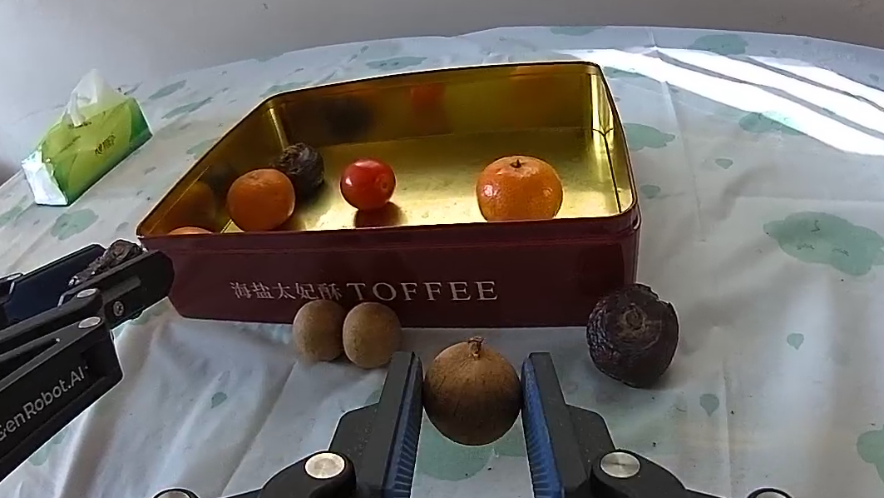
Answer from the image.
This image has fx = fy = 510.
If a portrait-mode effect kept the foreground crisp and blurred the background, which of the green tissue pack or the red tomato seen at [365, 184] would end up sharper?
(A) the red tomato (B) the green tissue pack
A
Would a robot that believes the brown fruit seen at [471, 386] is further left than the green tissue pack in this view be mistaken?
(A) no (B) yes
B
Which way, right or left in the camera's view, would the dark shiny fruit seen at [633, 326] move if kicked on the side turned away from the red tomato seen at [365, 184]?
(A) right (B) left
B
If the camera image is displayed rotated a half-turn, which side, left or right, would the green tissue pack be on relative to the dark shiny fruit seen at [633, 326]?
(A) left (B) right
B
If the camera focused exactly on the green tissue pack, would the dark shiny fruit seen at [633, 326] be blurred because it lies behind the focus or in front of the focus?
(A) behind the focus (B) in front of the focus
B
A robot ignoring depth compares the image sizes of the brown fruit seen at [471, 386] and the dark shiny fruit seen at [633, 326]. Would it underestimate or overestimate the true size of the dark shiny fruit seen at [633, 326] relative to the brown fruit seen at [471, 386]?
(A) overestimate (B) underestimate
B
